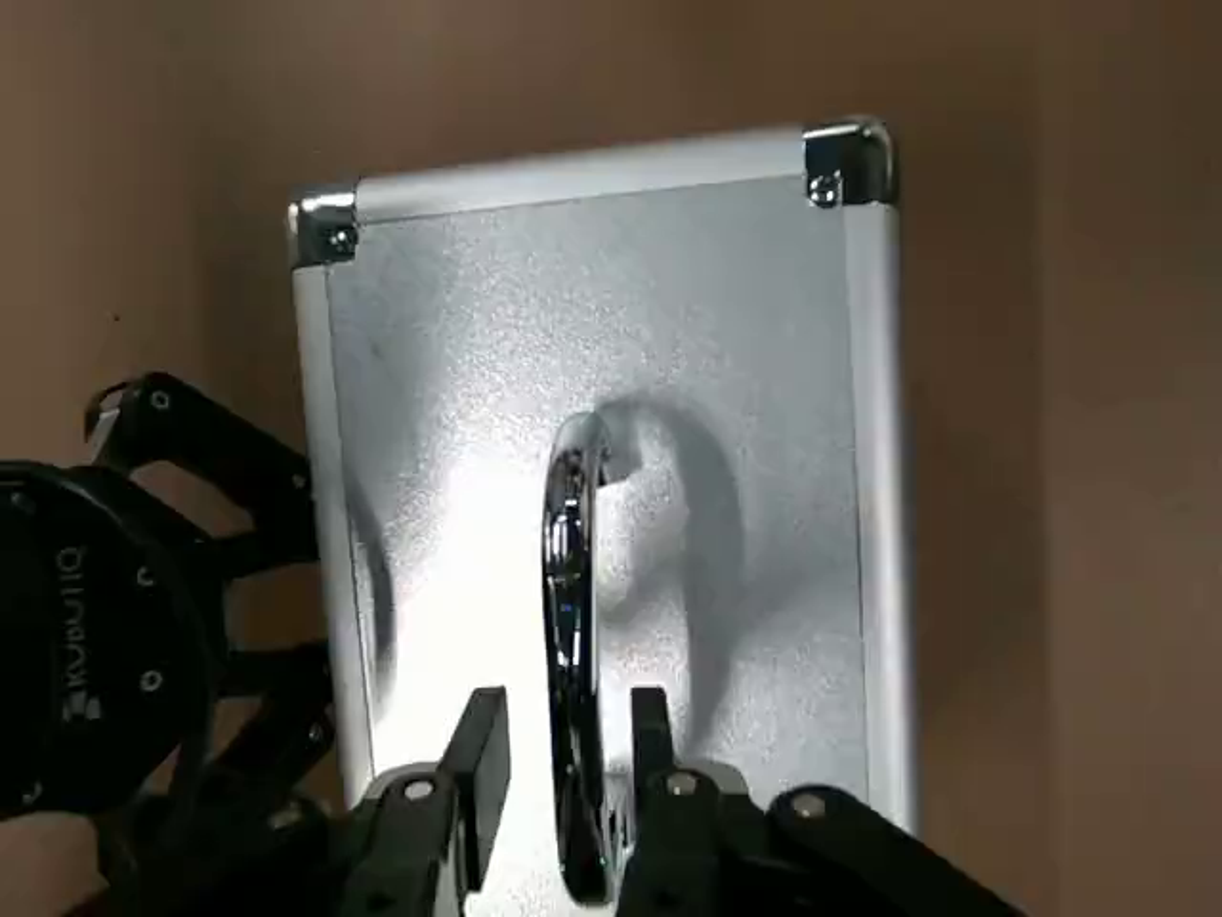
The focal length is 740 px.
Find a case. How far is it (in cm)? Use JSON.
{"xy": [697, 291], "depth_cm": 17.8}
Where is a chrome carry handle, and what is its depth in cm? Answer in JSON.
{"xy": [587, 845], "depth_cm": 14.7}
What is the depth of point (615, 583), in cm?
18.7
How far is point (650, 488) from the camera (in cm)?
18.4
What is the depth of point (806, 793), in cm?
10.4
